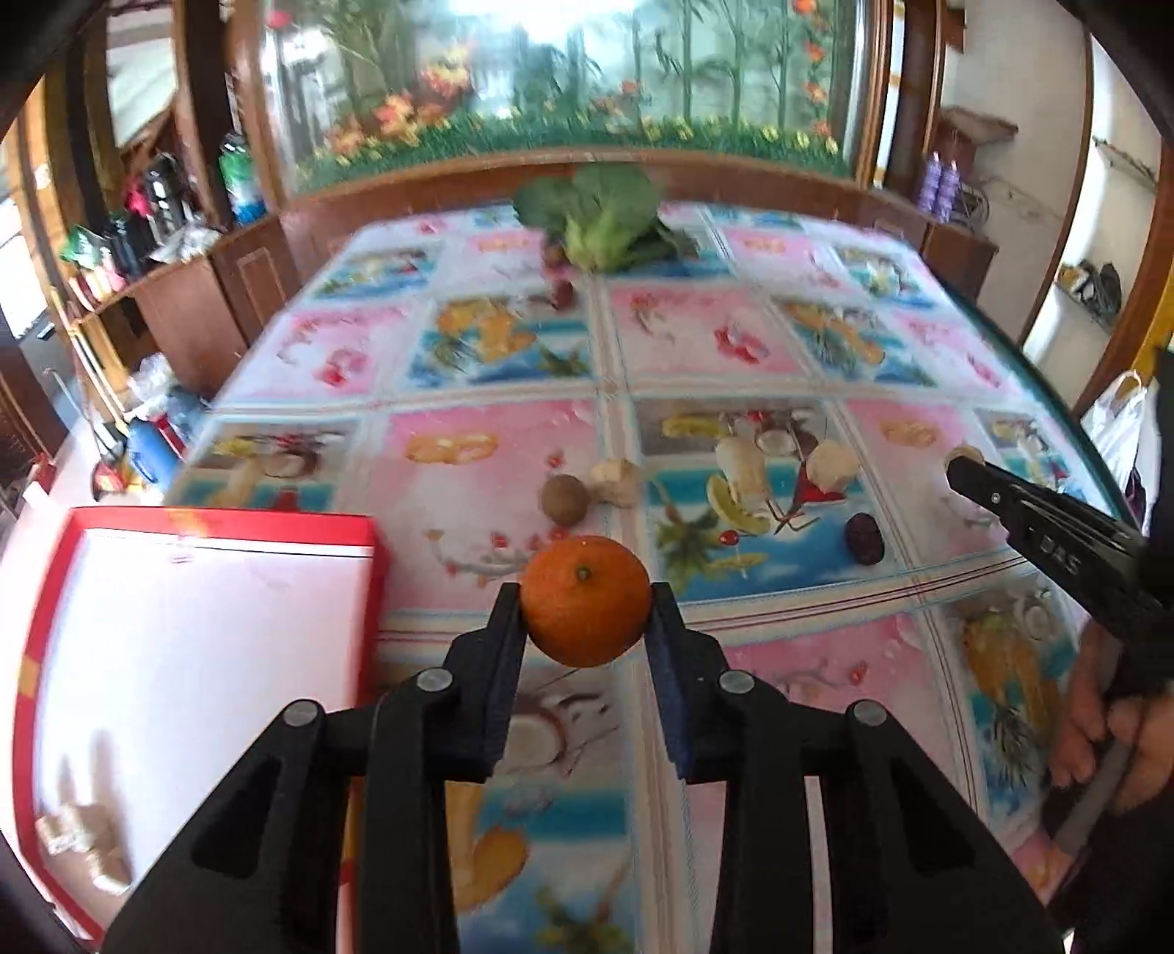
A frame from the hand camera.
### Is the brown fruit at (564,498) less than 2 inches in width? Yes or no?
yes

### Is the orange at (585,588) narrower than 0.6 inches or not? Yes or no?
no

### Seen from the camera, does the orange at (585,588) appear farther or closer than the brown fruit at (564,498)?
closer

